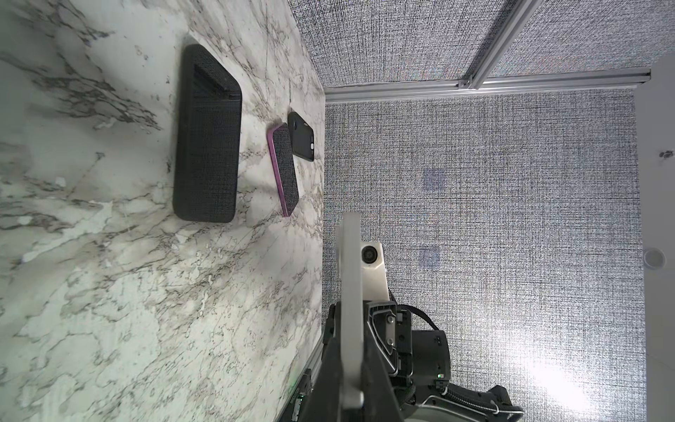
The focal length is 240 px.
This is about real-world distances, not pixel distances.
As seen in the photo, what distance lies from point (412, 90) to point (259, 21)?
20.99 inches

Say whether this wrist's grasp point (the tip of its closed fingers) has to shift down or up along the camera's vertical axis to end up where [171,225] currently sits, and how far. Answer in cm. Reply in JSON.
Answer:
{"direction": "up", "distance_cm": 4.4}

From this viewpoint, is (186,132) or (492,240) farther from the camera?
(492,240)

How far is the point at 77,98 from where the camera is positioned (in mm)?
137

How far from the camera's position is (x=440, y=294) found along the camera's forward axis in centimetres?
74.3

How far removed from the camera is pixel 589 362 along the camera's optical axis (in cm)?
67.4

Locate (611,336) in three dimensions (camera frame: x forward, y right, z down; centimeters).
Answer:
(66.9, 75.7, 32.0)

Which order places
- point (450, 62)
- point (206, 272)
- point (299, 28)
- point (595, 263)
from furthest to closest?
point (595, 263)
point (450, 62)
point (299, 28)
point (206, 272)

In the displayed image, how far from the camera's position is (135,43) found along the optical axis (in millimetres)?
169

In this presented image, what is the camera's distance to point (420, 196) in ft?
2.491

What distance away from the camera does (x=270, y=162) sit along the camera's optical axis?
0.377 meters

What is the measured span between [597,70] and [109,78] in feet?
3.416

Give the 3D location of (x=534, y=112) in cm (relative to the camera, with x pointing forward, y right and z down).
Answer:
(71.9, 57.5, -29.7)

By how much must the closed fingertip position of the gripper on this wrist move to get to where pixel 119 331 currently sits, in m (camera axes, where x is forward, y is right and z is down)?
(0.065, -0.153, 0.022)

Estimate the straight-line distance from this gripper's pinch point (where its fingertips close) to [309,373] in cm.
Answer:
56.8

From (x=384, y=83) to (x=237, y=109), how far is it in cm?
60.1

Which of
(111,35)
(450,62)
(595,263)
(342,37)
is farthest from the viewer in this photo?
(595,263)

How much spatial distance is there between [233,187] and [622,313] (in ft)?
3.411

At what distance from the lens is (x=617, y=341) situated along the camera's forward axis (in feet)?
2.189

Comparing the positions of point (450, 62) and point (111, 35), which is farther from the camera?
point (450, 62)

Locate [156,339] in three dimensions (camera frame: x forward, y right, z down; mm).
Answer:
(186, -150, 91)

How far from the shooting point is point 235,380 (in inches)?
11.28

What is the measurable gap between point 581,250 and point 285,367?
0.854 m

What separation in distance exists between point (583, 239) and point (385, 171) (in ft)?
1.984

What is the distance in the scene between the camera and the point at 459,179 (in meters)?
0.742

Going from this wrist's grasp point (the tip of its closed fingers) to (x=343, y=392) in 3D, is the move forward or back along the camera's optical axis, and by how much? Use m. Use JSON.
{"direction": "back", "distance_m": 0.021}

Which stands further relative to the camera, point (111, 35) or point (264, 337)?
point (264, 337)
